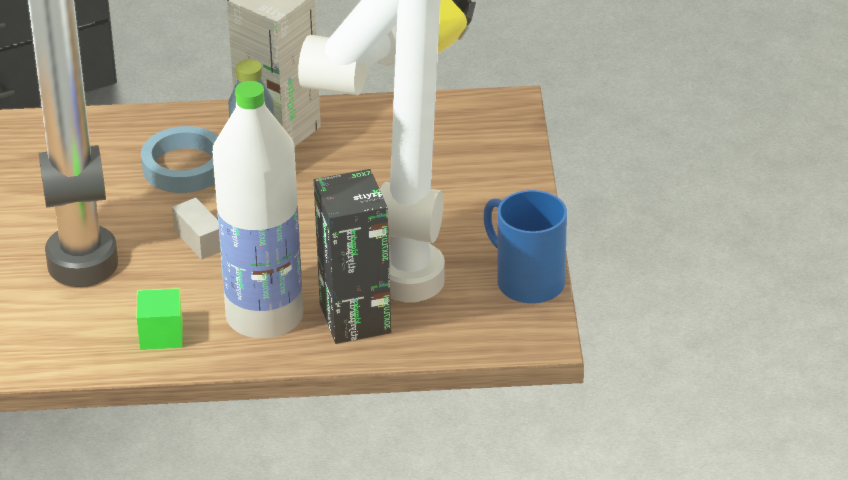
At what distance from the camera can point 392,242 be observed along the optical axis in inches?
119.63

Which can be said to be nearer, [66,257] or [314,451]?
[66,257]

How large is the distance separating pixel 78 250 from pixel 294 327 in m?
0.27

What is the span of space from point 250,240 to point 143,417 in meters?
1.31

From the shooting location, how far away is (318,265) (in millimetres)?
3022

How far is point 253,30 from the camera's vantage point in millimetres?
3194

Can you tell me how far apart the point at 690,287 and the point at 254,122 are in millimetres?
1680

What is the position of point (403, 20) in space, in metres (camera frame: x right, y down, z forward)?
(-0.022, -0.236, 2.908)

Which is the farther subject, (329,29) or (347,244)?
(329,29)

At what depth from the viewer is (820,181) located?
4.63m

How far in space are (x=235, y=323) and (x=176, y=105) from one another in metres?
0.44

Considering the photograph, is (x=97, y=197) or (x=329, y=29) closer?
(x=97, y=197)

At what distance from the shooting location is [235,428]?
13.670 feet

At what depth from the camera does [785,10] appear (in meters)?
5.03

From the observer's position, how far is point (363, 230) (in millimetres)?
2920

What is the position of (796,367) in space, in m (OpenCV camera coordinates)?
(0.587, 0.201, 4.258)

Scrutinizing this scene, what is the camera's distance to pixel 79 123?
2.97m
